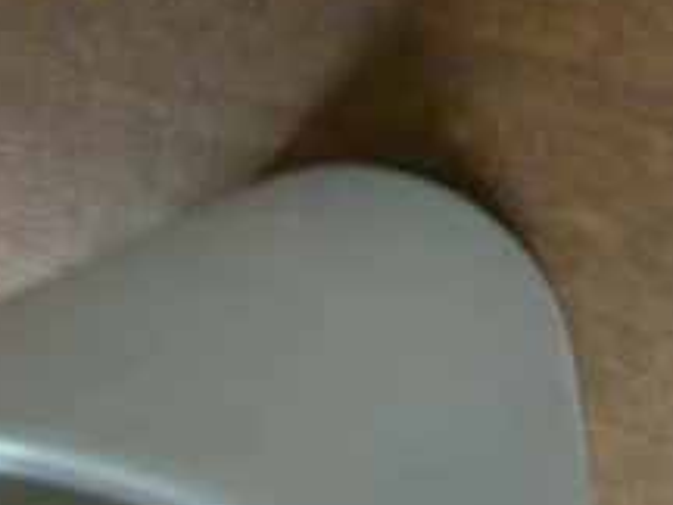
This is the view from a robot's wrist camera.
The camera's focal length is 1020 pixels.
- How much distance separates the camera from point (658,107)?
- 13 centimeters.
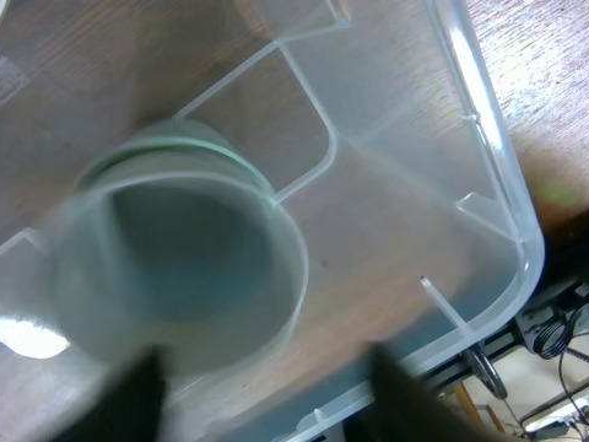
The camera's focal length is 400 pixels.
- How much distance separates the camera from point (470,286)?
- 32 centimeters.
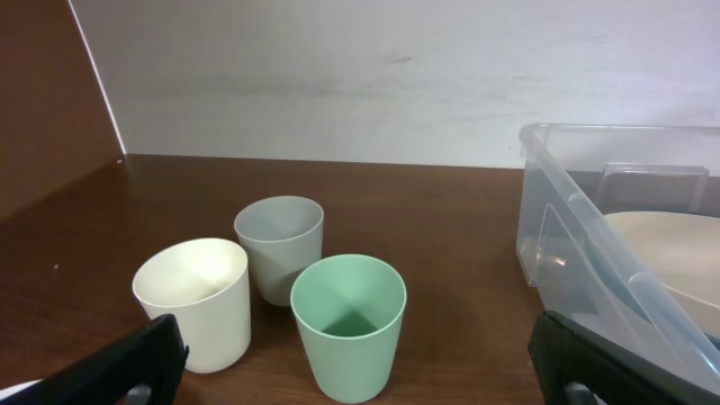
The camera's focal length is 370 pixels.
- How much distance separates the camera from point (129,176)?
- 61 centimeters.
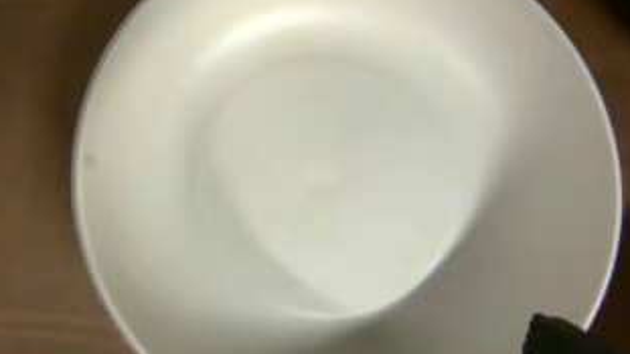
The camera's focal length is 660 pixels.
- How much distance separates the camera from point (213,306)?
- 28 centimeters.
